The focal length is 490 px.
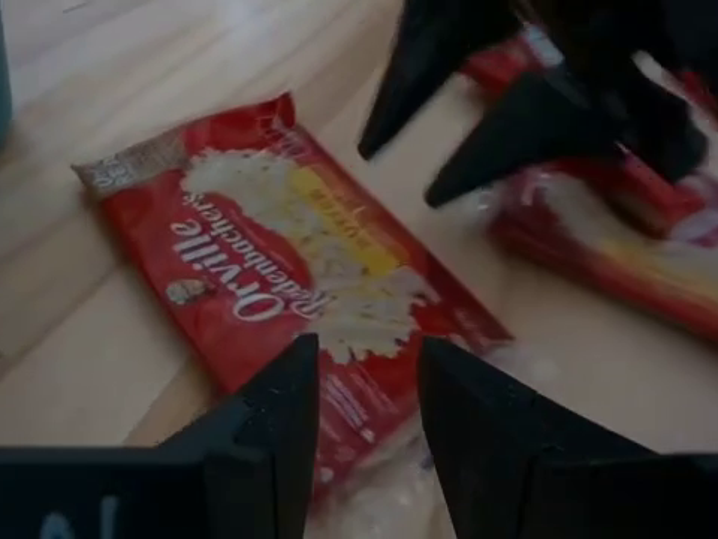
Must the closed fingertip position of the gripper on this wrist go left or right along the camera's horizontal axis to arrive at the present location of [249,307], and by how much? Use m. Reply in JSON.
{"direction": "left", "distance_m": 0.040}

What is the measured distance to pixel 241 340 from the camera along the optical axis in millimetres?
153

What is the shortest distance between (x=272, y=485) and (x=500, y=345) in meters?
0.142

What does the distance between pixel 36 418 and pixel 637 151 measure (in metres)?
0.234

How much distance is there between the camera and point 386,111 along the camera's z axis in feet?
0.596

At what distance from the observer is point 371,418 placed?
15.0cm

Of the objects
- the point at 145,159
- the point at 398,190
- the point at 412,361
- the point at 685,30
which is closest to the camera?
the point at 685,30

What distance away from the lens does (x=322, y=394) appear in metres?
0.150

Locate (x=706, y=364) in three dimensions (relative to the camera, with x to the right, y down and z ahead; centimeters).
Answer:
(15.1, 4.2, 21.9)

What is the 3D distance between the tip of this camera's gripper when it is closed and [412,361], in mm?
59

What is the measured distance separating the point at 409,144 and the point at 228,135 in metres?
0.100

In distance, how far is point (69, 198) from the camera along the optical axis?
18.0 centimetres

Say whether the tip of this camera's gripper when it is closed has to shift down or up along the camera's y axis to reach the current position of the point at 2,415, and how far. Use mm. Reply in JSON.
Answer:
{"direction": "down", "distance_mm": 21}

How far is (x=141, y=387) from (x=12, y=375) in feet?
0.120

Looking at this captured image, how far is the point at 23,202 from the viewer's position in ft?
0.567

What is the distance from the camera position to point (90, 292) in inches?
6.25

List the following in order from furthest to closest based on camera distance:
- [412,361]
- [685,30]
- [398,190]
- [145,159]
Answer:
[398,190] > [145,159] > [412,361] > [685,30]

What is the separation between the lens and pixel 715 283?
9.00 inches

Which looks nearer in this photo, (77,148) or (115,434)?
(115,434)

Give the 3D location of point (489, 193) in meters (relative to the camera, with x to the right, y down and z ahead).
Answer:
(0.065, -0.038, 0.248)

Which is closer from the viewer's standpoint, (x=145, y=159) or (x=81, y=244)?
(x=81, y=244)

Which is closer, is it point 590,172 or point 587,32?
point 587,32

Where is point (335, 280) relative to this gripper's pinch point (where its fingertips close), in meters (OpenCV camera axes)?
(-0.012, -0.016, 0.068)

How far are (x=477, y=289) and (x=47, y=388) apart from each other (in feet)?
0.533

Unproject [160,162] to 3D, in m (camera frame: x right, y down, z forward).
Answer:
(-0.080, -0.043, 0.190)

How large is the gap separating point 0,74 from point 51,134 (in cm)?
3.0

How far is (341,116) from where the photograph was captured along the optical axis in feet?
0.862
